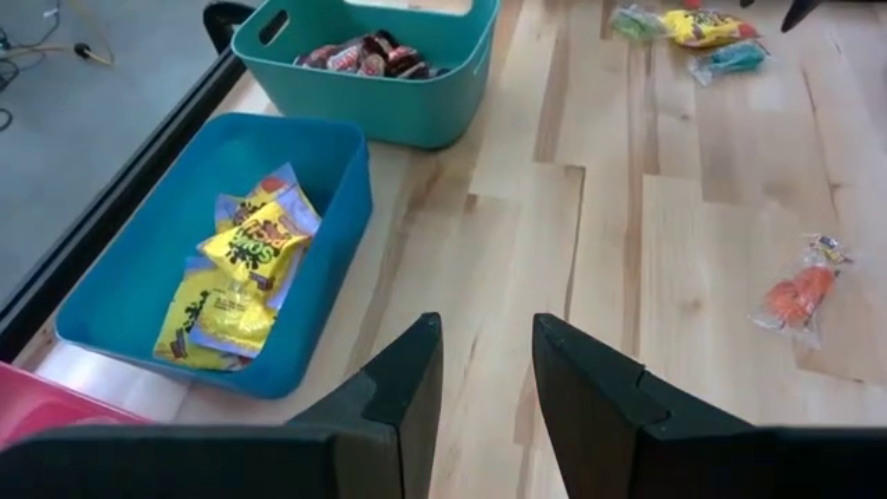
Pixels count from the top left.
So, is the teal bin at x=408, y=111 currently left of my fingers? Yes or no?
Yes

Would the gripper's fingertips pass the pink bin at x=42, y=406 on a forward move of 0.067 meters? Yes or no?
No

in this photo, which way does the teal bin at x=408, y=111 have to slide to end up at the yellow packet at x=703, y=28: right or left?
Right

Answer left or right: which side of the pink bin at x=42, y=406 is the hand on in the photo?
Right

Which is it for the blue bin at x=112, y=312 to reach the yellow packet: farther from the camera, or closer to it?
Farther

